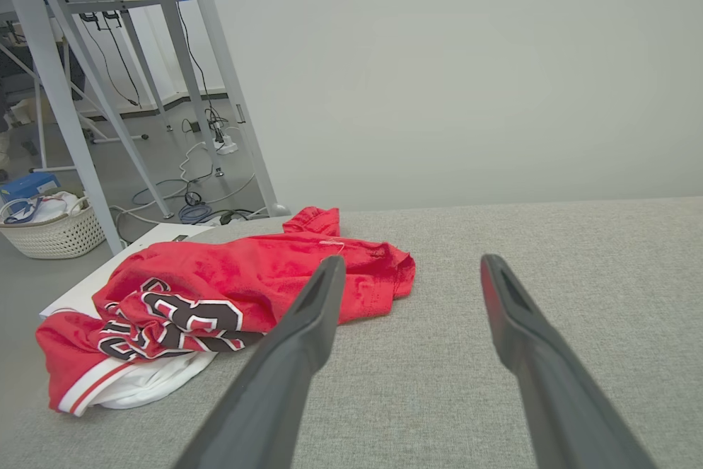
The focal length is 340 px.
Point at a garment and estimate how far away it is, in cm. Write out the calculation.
Position in the image: (195, 298)
Opposite edges: (45, 353), (380, 242)
Span in the image = √((380 − 45)² + (353 − 242)²) = 353 px
True span ≈ 27.3 cm
Distance = focal length × true span / span in the image = 340 × 27.3 / 353 = 26.3 cm
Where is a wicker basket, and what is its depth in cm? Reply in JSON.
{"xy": [63, 238], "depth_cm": 106.5}
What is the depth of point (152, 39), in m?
2.518
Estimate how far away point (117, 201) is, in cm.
143.7
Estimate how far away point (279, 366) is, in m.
0.070
